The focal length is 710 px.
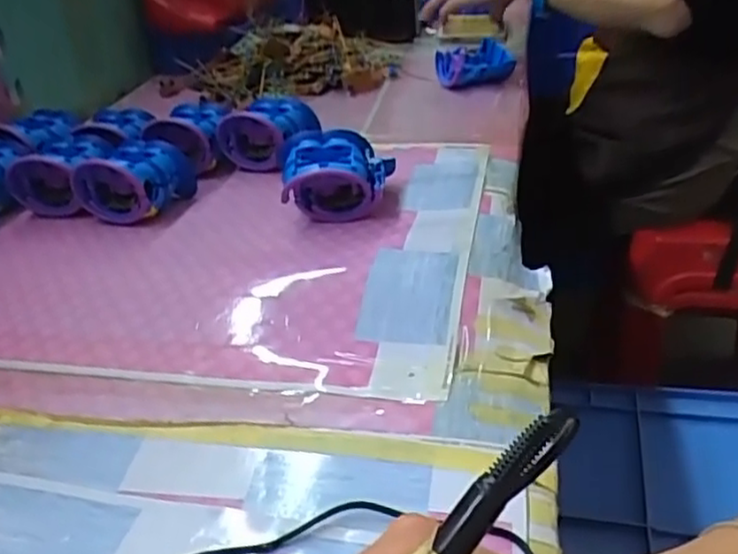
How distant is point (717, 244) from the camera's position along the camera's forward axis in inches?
42.73

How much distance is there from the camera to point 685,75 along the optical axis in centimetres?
97.3

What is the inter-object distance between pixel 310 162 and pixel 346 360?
222 mm

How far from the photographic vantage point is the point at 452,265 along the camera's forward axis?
0.576 metres

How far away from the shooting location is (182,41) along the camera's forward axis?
1.026 metres

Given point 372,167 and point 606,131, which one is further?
point 606,131

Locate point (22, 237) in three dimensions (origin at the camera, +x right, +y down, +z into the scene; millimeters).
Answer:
(-340, -39, 694)

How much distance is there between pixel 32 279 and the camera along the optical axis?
623mm

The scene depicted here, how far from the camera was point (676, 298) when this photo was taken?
1123 millimetres

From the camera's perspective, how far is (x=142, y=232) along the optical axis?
0.676 m

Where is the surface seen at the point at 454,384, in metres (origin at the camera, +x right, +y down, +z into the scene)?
(0.059, 0.074, 0.488)

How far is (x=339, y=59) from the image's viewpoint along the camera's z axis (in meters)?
0.971

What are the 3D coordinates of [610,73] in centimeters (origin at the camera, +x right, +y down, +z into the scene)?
(37.4, -31.6, 109.7)

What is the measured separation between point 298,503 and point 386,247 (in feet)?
0.837

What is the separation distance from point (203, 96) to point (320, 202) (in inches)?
15.40

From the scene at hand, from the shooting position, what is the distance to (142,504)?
1.381 feet

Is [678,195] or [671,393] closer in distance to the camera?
[671,393]

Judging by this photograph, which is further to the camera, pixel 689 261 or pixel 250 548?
pixel 689 261

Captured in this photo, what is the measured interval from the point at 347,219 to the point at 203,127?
20.7cm

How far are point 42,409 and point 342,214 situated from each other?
303 mm

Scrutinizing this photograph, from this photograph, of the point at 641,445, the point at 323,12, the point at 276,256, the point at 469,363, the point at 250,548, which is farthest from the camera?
the point at 323,12

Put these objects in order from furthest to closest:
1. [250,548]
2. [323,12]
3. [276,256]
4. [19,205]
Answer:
[323,12] → [19,205] → [276,256] → [250,548]

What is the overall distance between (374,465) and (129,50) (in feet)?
2.668
